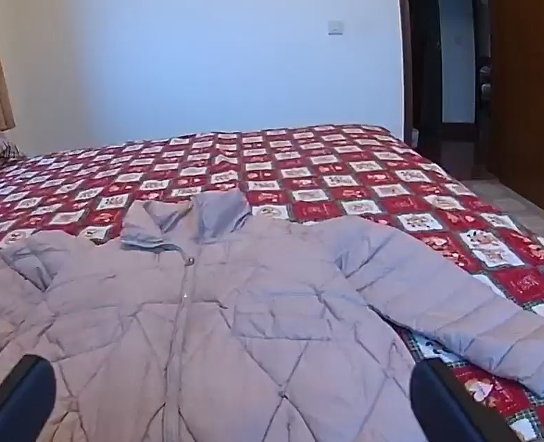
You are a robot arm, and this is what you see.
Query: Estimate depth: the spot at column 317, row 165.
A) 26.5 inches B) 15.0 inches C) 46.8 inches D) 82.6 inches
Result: C
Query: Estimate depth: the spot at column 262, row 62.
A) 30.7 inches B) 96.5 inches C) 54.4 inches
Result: B
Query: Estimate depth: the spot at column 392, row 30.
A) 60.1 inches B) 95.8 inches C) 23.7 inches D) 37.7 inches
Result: B
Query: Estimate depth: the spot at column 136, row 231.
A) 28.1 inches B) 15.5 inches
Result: A
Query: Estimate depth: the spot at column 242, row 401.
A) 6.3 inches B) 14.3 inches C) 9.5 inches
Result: B
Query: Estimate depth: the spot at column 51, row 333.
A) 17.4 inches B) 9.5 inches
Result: A
